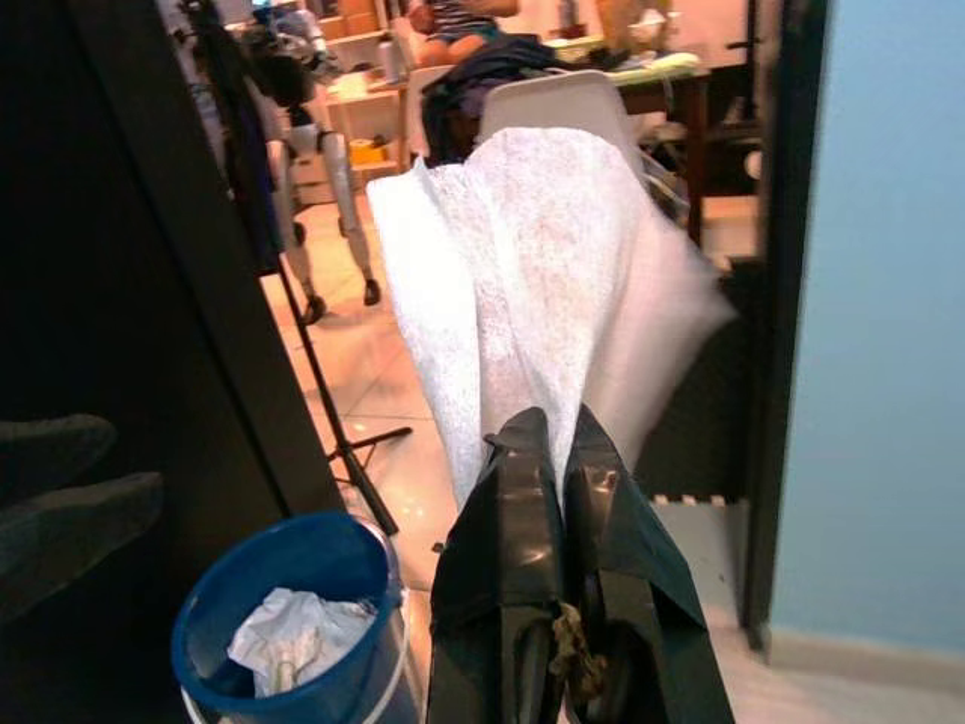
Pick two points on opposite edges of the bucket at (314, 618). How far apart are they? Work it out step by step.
Actual span ≈ 28.6 cm
Edges: (178, 618), (400, 618)
Span in the image = 400 - 178 = 222 px
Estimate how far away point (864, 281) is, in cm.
57.4
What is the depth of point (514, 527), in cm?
6.7
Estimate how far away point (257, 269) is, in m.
1.07
